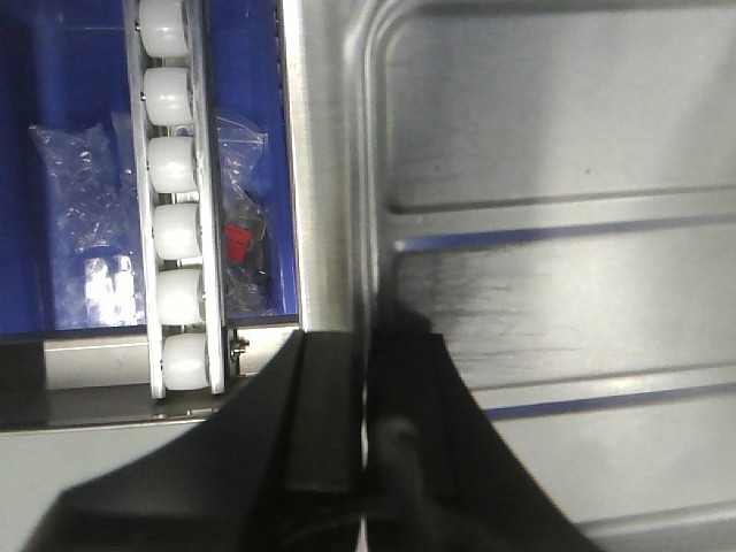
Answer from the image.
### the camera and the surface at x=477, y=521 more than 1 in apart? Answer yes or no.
yes

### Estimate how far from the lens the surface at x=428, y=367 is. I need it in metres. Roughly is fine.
0.10

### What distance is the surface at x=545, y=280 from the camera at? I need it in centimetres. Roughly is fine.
13

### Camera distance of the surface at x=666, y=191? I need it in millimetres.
126

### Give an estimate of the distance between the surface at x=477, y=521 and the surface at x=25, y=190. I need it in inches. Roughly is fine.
31

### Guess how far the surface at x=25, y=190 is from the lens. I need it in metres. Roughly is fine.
0.72

